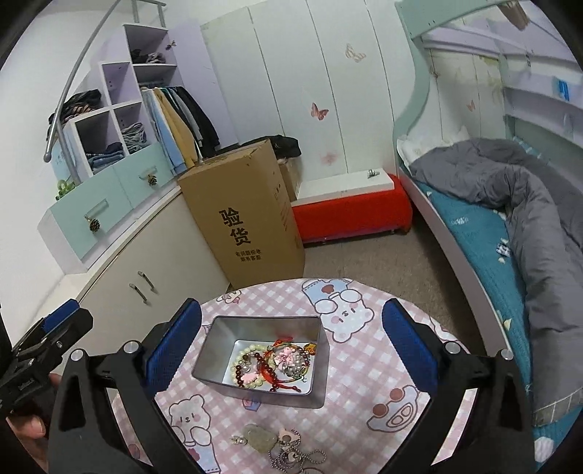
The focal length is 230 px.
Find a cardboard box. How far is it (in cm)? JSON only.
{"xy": [290, 173], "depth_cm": 138.8}
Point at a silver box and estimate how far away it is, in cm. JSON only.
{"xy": [227, 331], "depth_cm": 28.8}
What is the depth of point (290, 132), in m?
1.477
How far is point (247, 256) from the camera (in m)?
1.230
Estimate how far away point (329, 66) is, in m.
1.161
